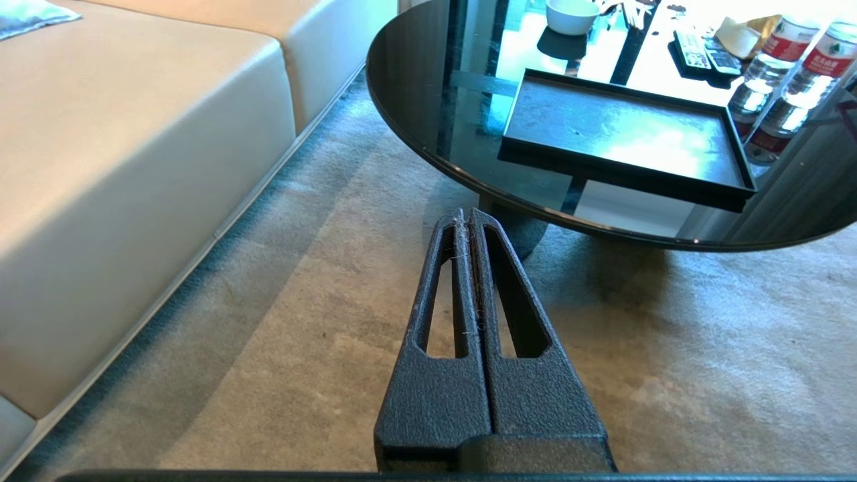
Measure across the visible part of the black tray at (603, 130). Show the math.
True size: about 35.1 cm
Opposite edges: (512, 111), (746, 162)
Apparent size = sqrt((746 - 512)^2 + (162 - 111)^2) = 239 px
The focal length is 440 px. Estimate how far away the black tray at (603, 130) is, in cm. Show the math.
Distance from the camera = focal length * true size / apparent size = 440 * 35.1 / 239 = 64.6 cm
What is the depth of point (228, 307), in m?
0.950
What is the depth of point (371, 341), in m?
0.911
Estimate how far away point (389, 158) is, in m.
1.328
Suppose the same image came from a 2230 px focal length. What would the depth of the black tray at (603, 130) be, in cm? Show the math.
Distance from the camera = focal length * true size / apparent size = 2230 * 35.1 / 239 = 327.5 cm
